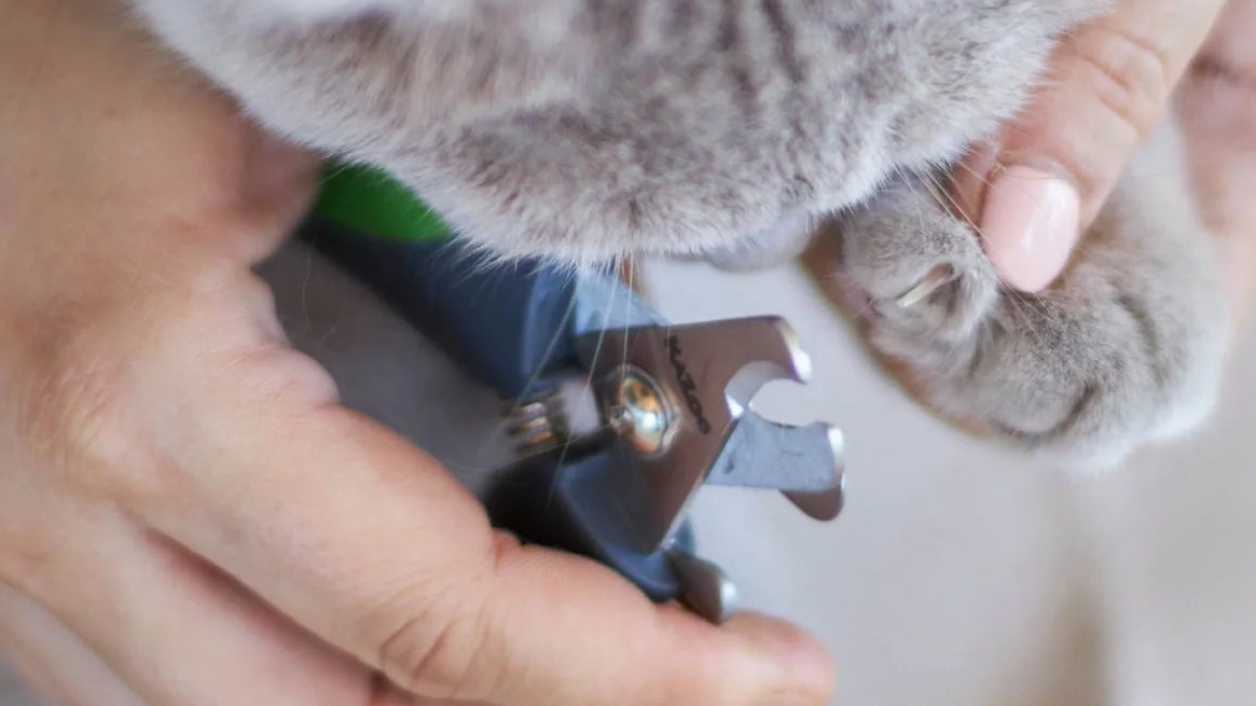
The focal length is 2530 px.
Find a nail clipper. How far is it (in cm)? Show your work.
Location: (592, 390)
Opposite edges: (320, 196), (829, 518)
Span in the image = √((829 - 320)² + (518 - 196)²) = 602 px
Physical span ≈ 6.8 cm
Depth = focal length × physical span / span in the image = 2530 × 6.8 / 602 = 28.6 cm
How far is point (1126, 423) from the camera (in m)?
0.29
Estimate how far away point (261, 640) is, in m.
0.29
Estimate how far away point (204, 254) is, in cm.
27.6
